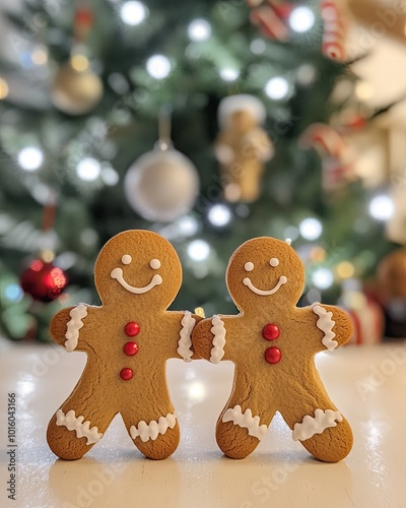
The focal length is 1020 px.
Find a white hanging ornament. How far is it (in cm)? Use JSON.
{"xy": [161, 182], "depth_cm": 83.2}
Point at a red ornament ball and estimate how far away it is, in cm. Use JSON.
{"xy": [43, 280], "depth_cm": 85.5}
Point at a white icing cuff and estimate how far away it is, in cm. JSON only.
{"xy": [186, 336], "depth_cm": 55.4}
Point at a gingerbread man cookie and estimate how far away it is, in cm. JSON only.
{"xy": [124, 348], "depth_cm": 55.4}
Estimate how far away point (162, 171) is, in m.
0.833
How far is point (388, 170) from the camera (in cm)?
111.5
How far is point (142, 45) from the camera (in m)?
0.893
